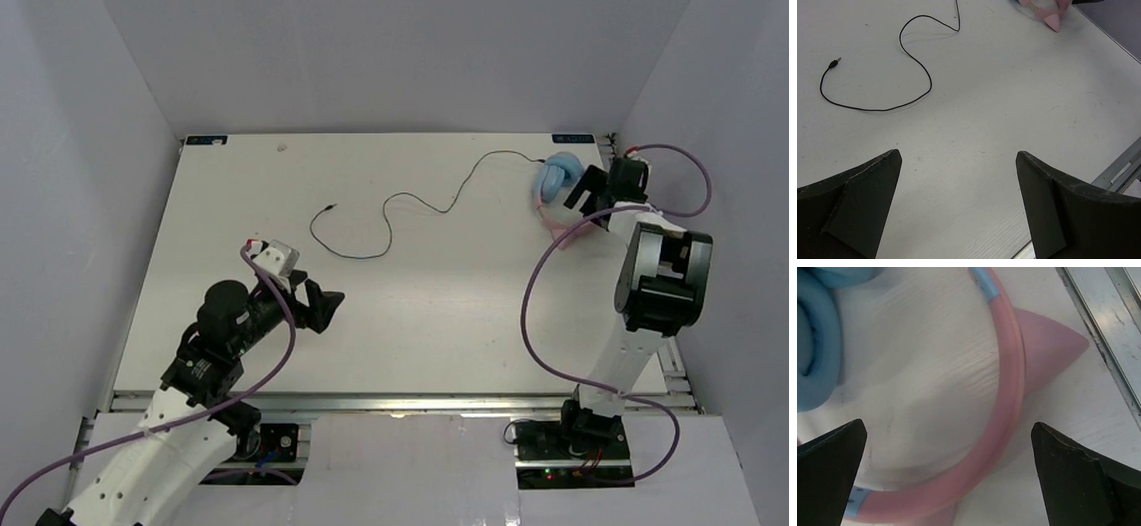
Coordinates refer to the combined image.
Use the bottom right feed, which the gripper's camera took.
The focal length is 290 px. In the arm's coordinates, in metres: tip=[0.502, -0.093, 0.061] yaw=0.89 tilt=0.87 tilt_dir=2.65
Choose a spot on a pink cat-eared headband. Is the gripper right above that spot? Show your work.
Pink cat-eared headband: pixel (1011, 366)
Going straight down, the gripper lands at: (963, 420)
Offset right in the image ≈ 0.030 m
Offset up in the image ≈ 0.033 m
Image right, in the arm's axes = (cos(yaw), sin(yaw)) = (cos(0.89), sin(0.89)) = (0.629, 0.777)
Image up, in the arm's axes = (-sin(yaw), cos(yaw)) = (-0.777, 0.629)
Move = offset right * image right + offset up * image up = 0.030 * (0.629, 0.777) + 0.033 * (-0.777, 0.629) = (-0.007, 0.044) m
Target = tip + move = (0.502, -0.093) + (-0.007, 0.044) = (0.495, -0.049) m
Distance to move = sqrt((-0.007)^2 + 0.044^2) = 0.045 m
Lined up (within 0.02 m)? 0.045 >= 0.02, so no
